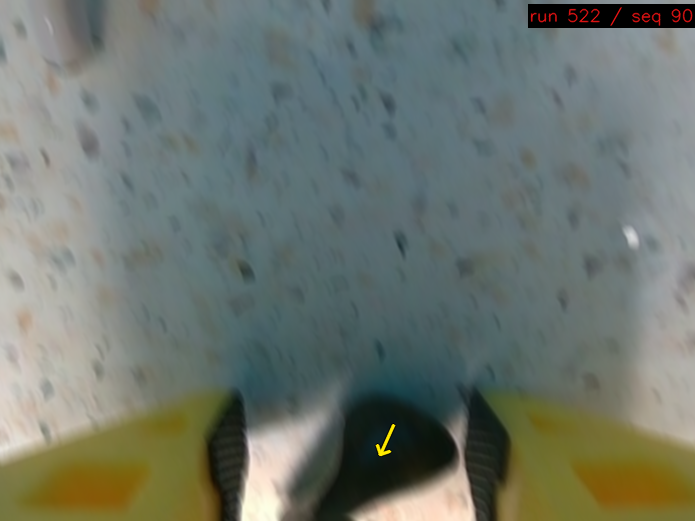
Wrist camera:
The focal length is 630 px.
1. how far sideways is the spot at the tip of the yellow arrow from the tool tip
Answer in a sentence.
For the fingers to line up with the spot at the tip of the yellow arrow, the hand should shift 0.3 centimetres right.
